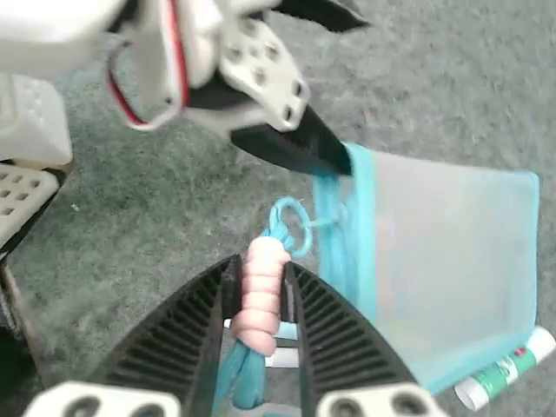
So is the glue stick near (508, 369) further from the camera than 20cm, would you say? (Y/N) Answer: Y
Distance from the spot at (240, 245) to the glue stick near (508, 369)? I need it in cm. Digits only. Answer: 21.1
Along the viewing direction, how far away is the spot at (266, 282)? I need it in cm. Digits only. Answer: 13.0
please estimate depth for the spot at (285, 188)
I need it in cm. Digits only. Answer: 27.3
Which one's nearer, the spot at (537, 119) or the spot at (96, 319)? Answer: spot at (96, 319)
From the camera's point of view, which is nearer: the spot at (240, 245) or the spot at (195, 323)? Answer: spot at (195, 323)
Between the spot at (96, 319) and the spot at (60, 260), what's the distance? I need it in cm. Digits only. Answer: 4.2
